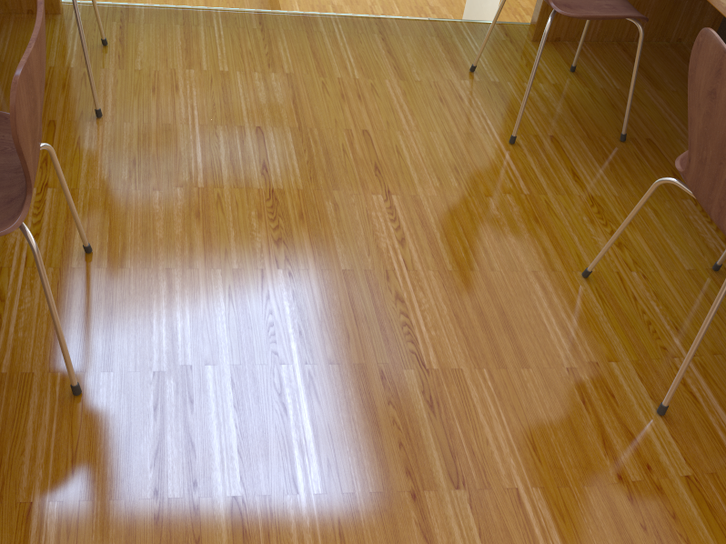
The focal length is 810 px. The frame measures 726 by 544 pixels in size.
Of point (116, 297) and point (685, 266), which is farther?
point (685, 266)

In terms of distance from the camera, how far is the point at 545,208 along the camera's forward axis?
2.19 m

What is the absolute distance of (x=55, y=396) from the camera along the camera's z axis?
5.17 ft

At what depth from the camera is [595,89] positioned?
2.69 metres

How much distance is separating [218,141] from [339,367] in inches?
33.4

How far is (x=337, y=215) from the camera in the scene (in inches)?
81.6

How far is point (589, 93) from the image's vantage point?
8.76 feet

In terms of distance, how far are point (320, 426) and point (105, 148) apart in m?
1.04

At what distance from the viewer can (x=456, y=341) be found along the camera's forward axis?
5.94 ft

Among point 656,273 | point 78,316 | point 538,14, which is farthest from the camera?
point 538,14

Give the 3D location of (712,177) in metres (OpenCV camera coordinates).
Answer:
(0.67, -0.18, 1.56)

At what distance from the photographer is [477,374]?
1.75 meters

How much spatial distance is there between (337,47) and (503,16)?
67 centimetres

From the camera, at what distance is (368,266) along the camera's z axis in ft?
6.39

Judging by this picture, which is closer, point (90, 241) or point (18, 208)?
point (18, 208)

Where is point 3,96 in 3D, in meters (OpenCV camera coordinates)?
(-1.03, -0.50, 2.27)

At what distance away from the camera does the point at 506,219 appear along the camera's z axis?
7.02 ft

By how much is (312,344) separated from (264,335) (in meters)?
0.11

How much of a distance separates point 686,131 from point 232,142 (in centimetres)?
143

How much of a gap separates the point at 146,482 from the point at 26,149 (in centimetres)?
63

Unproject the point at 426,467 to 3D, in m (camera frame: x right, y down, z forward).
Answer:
(0.12, 0.37, 1.57)

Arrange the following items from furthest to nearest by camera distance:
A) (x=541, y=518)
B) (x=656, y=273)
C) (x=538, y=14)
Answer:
(x=538, y=14), (x=656, y=273), (x=541, y=518)

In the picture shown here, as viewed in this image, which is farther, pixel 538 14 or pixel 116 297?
pixel 538 14
